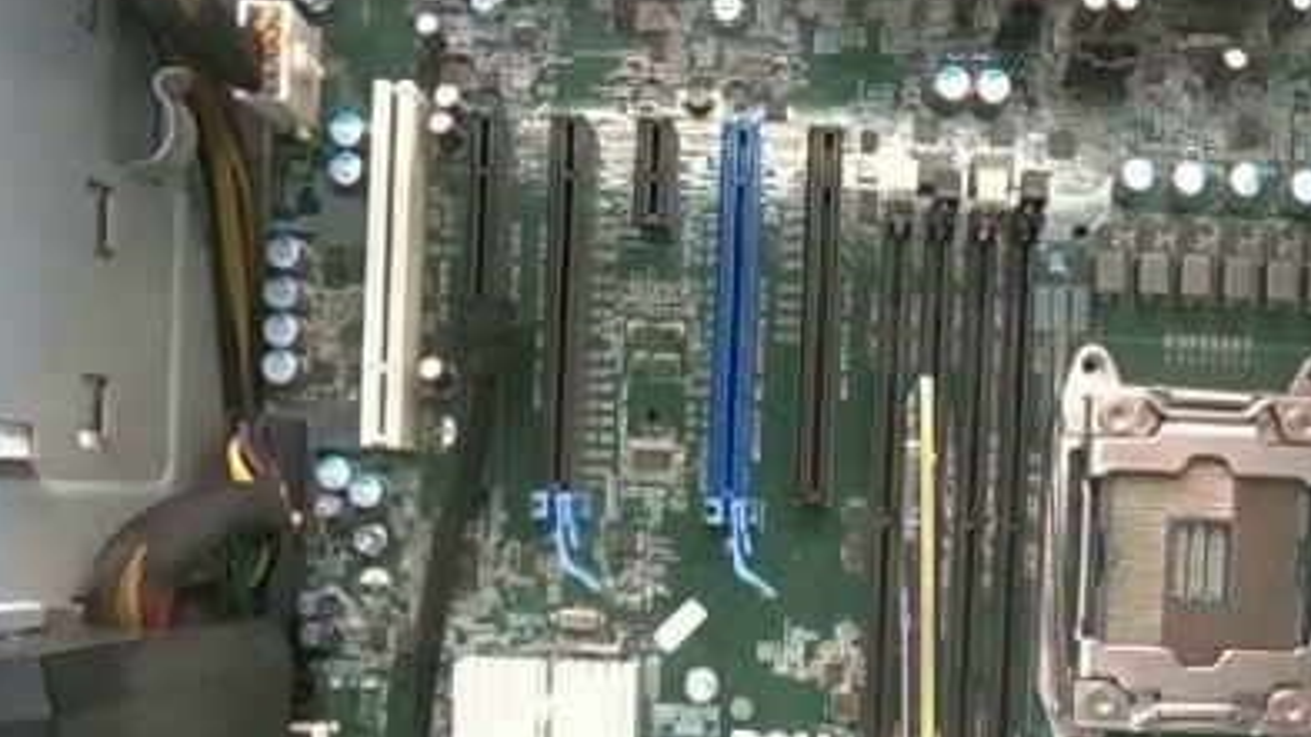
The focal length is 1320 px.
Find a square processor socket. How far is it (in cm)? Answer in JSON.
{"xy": [1199, 525], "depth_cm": 32.2}
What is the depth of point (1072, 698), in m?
0.323
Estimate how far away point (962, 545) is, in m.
0.321
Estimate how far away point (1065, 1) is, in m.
0.320
